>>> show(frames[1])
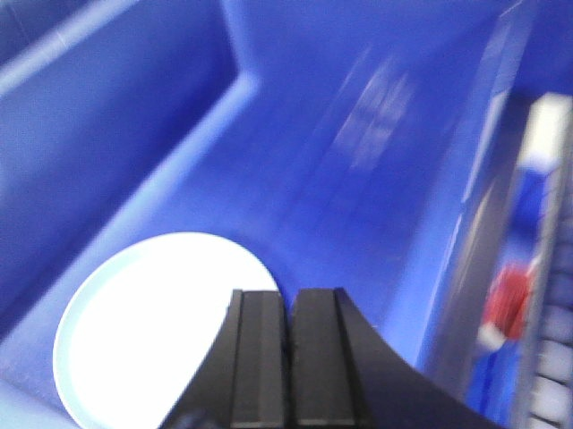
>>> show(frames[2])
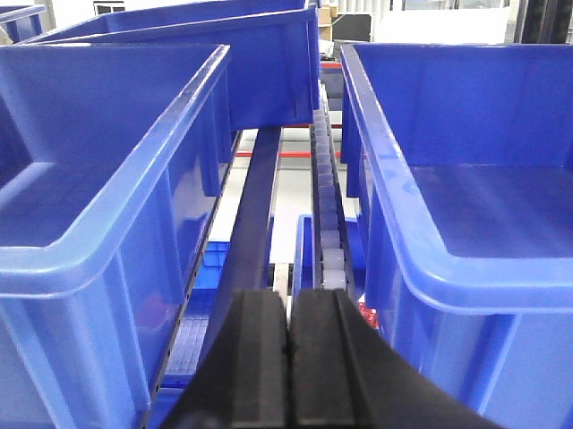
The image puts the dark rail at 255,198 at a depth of 55 cm.
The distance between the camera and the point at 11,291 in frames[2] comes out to 18 cm.
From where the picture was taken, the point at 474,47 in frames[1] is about 46 cm away.
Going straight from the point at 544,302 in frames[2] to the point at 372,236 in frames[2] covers 18 cm.
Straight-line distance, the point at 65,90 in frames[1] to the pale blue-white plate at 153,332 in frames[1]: 23 cm.
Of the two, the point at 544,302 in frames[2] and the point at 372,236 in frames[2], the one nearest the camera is the point at 544,302 in frames[2].
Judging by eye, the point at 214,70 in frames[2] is 47 cm from the camera.
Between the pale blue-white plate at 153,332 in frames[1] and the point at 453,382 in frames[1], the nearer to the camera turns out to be the point at 453,382 in frames[1].
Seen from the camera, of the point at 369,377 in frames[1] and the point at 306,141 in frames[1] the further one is the point at 306,141 in frames[1].
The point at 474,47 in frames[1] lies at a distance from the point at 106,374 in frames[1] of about 47 cm.
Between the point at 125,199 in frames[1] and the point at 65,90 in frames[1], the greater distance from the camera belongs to the point at 125,199 in frames[1].
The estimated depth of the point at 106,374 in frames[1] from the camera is 37 cm.
